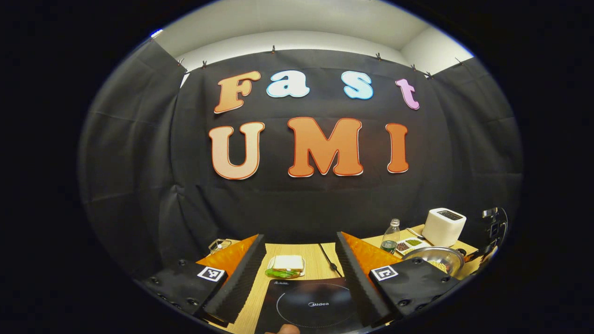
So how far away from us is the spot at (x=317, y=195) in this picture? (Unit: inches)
about 28.0 in

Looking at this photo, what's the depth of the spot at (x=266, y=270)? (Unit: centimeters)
about 39.9 cm

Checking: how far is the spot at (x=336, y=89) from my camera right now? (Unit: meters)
about 0.761 m

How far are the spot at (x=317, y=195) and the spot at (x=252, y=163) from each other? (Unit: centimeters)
about 37.0 cm

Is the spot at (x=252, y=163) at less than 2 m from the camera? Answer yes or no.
yes

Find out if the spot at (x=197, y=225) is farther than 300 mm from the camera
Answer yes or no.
yes

